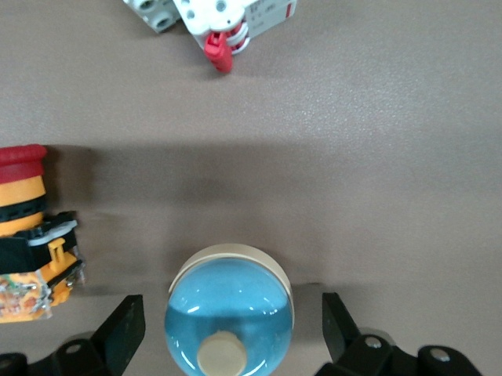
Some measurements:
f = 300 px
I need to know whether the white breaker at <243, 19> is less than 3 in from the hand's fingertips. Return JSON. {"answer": false}
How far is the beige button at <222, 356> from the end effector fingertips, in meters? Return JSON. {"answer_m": 0.048}
